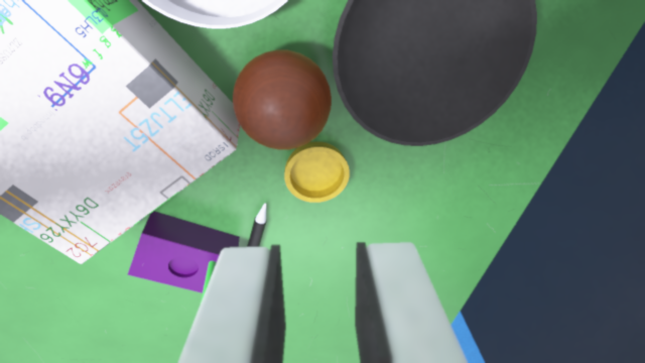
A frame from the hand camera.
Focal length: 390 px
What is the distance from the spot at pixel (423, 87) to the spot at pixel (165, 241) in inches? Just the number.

9

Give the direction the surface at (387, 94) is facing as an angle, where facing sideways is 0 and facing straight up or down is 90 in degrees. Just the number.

66

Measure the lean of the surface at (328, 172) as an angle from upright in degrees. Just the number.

90

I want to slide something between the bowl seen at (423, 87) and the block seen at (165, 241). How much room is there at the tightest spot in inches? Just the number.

6

